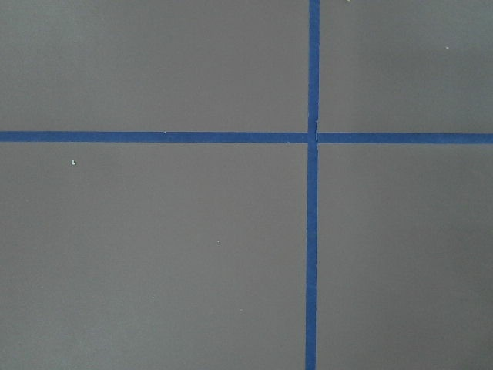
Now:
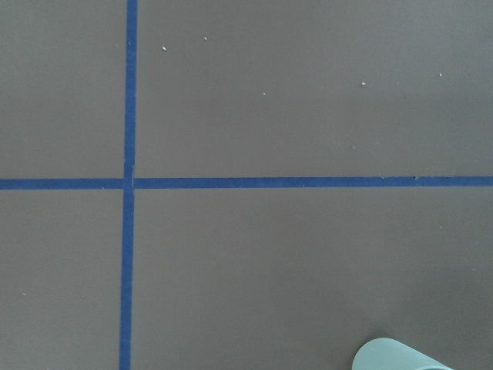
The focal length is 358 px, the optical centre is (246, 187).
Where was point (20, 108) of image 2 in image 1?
[207, 62]
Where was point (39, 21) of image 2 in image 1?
out of view
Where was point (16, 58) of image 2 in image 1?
[201, 11]
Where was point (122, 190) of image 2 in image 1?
[306, 145]
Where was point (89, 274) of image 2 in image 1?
[276, 224]
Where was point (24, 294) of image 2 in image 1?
[216, 241]
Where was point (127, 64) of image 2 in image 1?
[311, 16]
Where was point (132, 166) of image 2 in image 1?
[316, 121]
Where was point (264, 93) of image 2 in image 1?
[447, 47]
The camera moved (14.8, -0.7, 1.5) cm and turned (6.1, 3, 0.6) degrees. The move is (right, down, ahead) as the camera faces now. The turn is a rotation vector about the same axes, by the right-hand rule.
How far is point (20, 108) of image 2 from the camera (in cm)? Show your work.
Same point in image 1: (207, 62)
Lens distortion: small
With the camera's turn undone = (207, 62) rotated by (-6.1, -3, -0.6) degrees = (188, 103)
Parallax in x = 188 - 20 = 168 px
Pixels from centre = 188 - 246 = -58 px
Depth = (focal length * move right - pixels from centre * move ahead) / parallax = (358 * 14.8 - (-58) * 1.5) / 168 = (5298.4 - (-87)) / 168 = 5385.4 / 168 = 32.1 cm
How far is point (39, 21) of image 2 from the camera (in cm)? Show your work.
Same point in image 1: out of view, so can't triangulate
Depth by eye ≈ 32.5 cm
